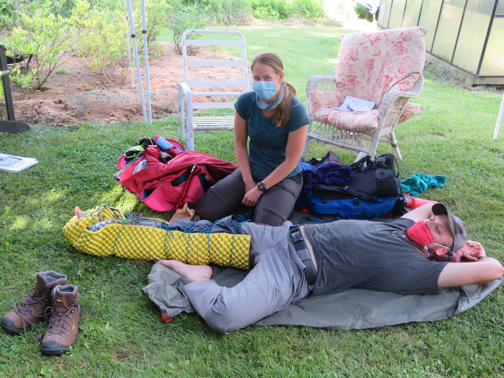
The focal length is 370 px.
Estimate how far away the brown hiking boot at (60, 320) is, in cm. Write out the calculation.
Edge pixels: (70, 284), (55, 355)
Real size ≈ 35.4 cm
Size in the image = √((70 - 55)² + (355 - 284)²) = 73 px
Distance = focal length × real size / size in the image = 370 × 35.4 / 73 = 179.4 cm
